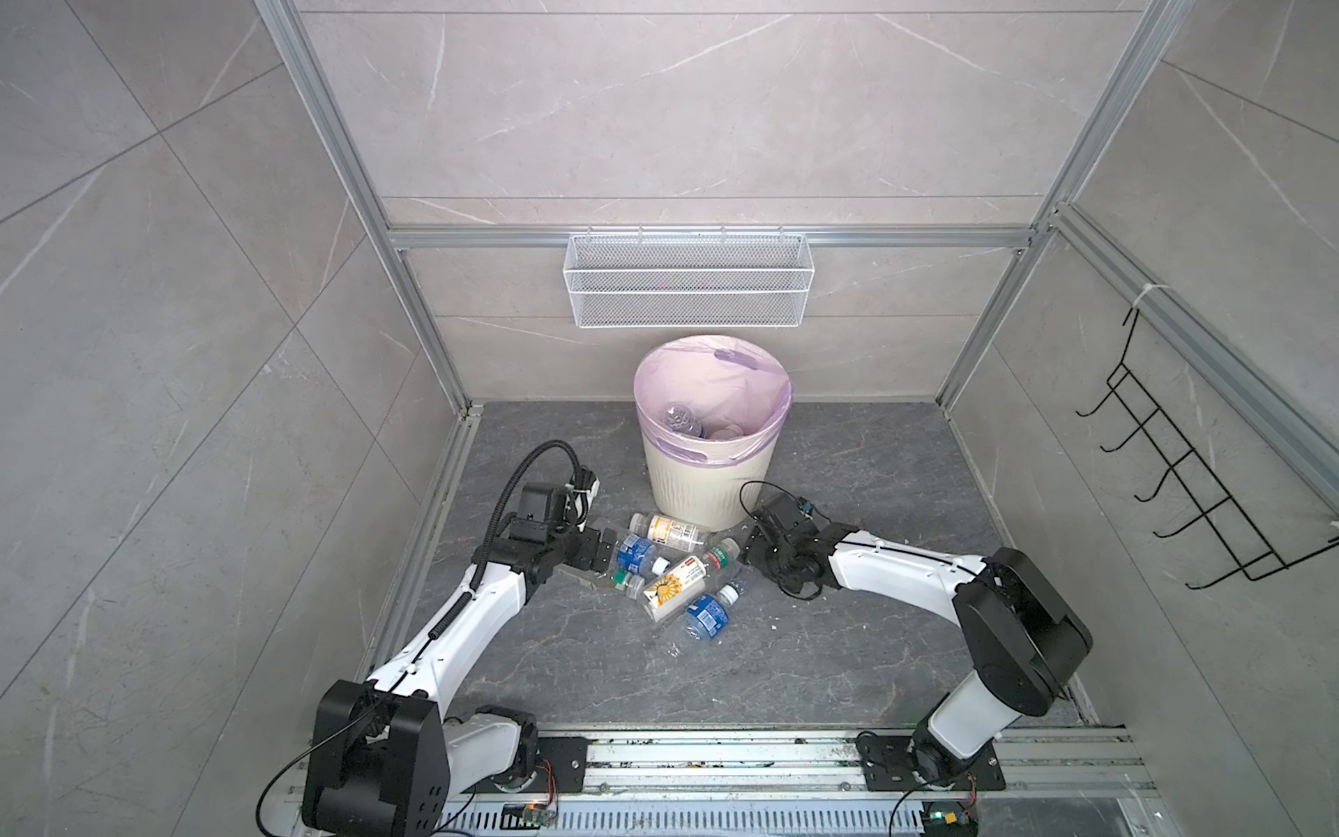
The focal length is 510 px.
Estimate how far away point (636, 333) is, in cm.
111.1
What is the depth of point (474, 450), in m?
1.139
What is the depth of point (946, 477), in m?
1.096
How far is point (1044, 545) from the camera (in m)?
0.958
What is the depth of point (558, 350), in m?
1.145
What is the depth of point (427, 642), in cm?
47.3
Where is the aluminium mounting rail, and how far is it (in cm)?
(1079, 766), 76.6 cm
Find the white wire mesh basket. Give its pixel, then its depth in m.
(738, 287), 0.898 m
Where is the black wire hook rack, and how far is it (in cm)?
(1127, 385), 77.3 cm
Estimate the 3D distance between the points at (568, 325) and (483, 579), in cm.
53.8
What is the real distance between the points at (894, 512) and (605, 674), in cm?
64.1
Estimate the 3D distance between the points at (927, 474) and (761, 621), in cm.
51.0
